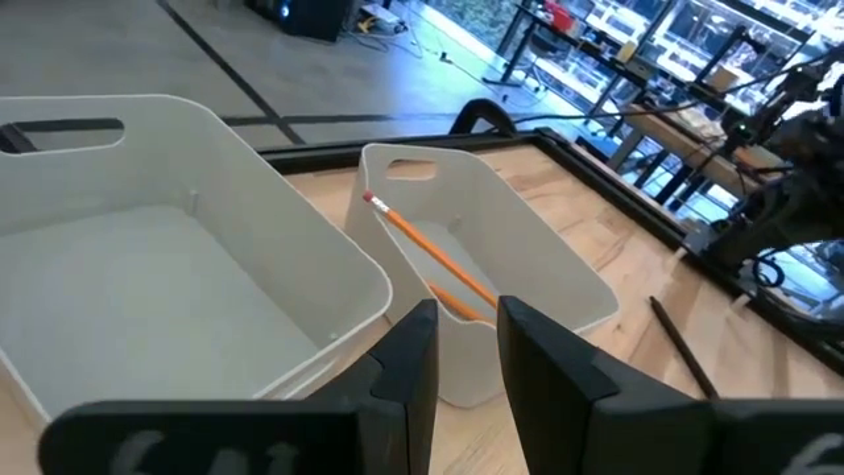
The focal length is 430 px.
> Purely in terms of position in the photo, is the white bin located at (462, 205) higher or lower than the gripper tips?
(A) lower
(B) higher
(B) higher
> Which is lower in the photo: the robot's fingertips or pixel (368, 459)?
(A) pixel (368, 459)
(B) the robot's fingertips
(A) pixel (368, 459)
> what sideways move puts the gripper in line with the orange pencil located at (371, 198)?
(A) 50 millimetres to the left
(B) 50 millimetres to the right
(A) 50 millimetres to the left
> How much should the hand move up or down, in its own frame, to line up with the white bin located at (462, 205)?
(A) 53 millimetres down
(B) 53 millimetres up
(A) 53 millimetres down
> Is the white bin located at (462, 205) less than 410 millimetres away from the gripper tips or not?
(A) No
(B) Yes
(B) Yes
